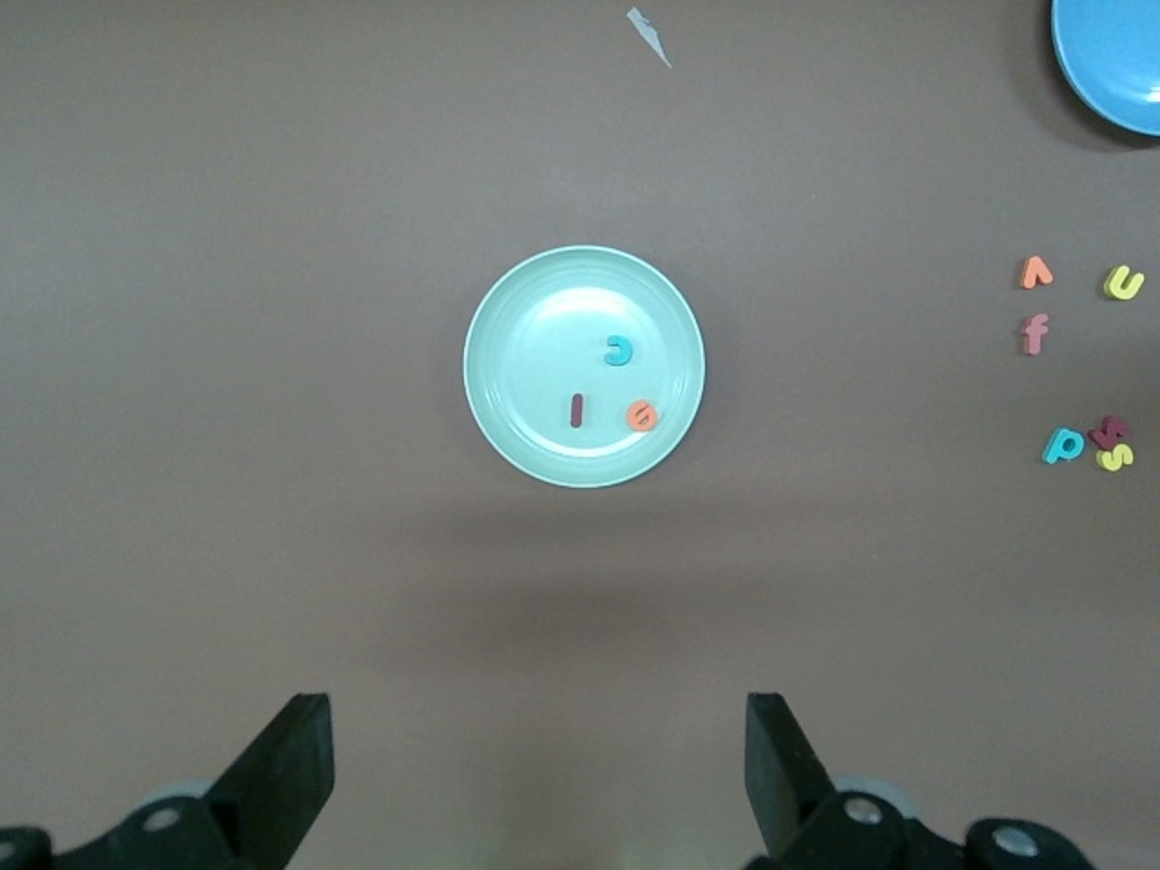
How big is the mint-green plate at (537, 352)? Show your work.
Actual size ≈ 19.6 cm
Opposite edges: (464, 367), (704, 367)
Apparent size = 704 - 464 = 240 px
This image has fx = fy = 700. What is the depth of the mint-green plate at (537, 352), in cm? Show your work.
Depth = focal length · actual size / apparent size = 700 · 19.6 / 240 = 57.2 cm
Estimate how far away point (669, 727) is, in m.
0.644
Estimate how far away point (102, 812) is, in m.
0.679
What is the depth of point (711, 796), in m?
0.653
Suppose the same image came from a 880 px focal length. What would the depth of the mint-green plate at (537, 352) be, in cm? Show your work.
Depth = focal length · actual size / apparent size = 880 · 19.6 / 240 = 71.9 cm
